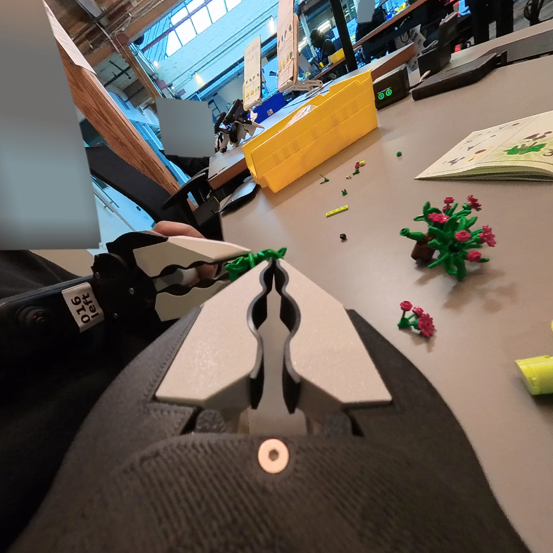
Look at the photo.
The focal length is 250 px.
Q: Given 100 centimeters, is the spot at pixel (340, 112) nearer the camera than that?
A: yep
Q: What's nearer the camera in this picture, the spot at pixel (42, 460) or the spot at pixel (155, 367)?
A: That's the spot at pixel (155, 367).
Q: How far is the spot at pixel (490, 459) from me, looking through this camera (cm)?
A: 11.1 centimeters, roughly.
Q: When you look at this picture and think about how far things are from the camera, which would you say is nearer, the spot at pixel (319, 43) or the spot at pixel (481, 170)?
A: The spot at pixel (481, 170) is closer.
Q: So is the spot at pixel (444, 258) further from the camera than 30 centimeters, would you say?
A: nope
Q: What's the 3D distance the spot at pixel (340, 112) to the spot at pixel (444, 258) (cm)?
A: Straight line: 46.8 centimeters.
